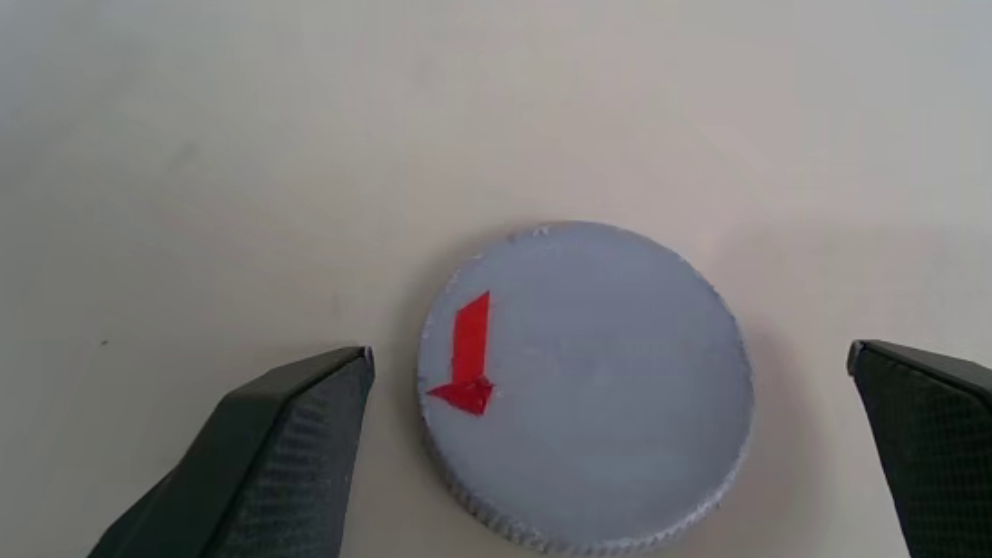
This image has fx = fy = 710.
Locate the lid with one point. (584, 389)
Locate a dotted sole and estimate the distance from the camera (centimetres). I don't see a dotted sole.
